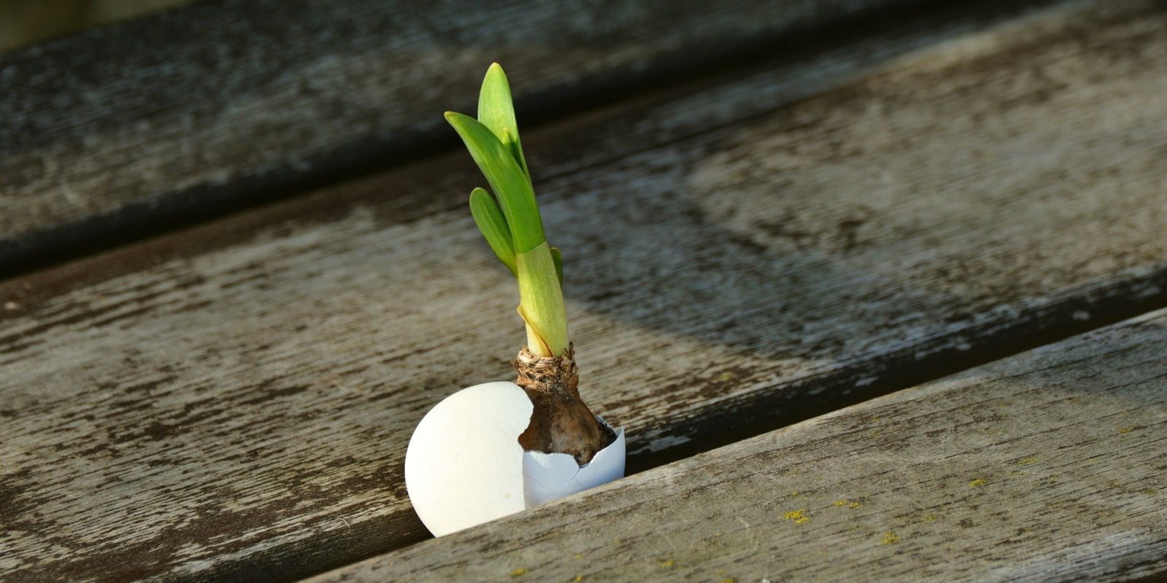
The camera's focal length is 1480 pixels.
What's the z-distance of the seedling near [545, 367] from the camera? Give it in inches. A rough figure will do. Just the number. 15
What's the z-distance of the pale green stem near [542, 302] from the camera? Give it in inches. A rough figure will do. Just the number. 14
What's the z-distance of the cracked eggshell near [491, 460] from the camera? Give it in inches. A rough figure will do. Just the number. 15
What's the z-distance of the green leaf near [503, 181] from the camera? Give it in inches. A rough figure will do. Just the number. 14
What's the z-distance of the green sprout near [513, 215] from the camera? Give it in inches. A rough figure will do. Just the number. 14
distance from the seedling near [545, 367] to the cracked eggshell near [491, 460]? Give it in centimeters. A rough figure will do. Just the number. 3
